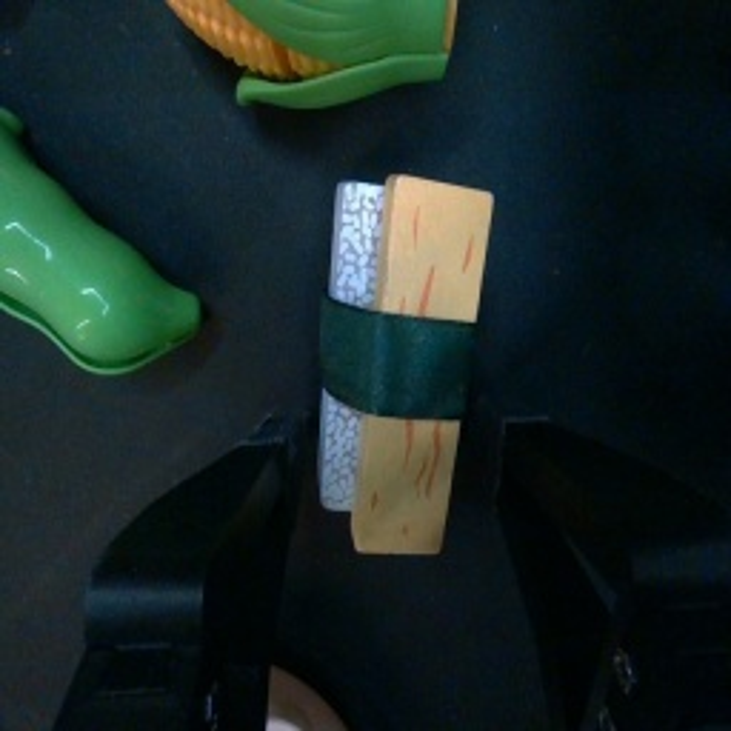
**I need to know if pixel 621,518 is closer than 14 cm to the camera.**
Yes

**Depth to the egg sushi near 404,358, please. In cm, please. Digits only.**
11.7

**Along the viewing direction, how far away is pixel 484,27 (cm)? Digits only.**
13.3

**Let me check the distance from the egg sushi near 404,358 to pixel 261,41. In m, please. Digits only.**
0.068

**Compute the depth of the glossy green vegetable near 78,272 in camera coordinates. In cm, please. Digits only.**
11.9

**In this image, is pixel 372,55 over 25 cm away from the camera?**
No

